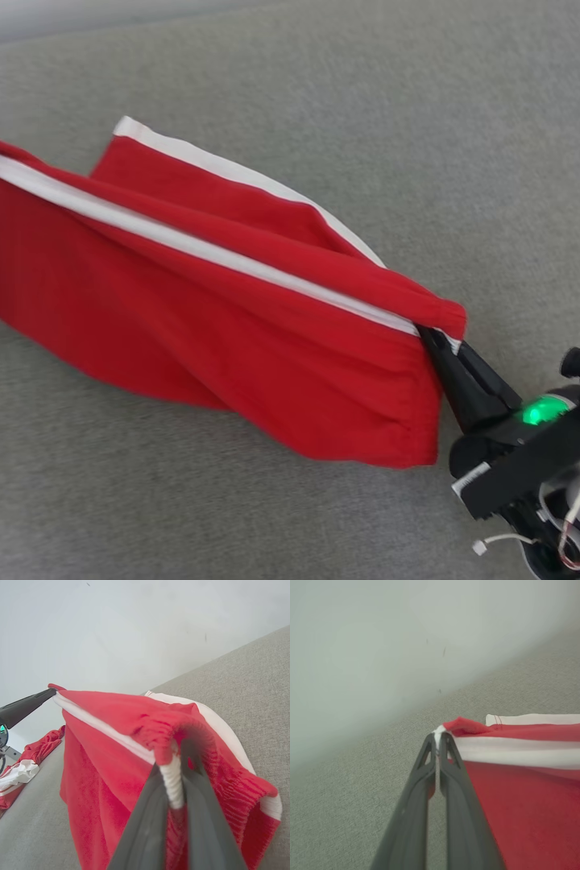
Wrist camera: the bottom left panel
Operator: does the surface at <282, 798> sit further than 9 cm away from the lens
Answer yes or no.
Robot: yes
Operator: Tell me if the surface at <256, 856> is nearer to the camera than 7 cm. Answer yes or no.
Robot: no
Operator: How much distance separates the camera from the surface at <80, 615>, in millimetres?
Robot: ~588 mm
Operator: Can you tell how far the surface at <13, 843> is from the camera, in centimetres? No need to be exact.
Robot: ~35 cm
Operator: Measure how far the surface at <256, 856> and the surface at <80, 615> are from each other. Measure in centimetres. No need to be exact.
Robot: ~66 cm
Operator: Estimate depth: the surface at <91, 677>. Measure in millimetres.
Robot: ~719 mm
